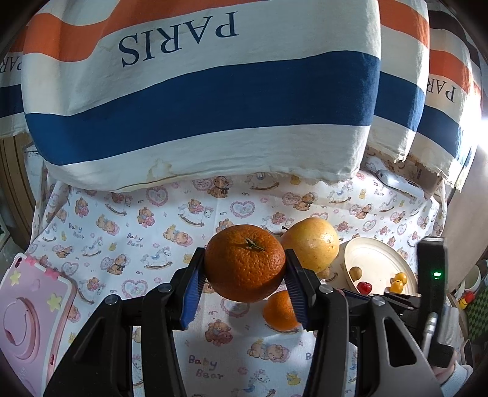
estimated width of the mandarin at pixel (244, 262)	5 cm
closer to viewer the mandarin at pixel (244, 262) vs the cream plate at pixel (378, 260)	the mandarin
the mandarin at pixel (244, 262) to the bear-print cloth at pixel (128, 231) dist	26 cm
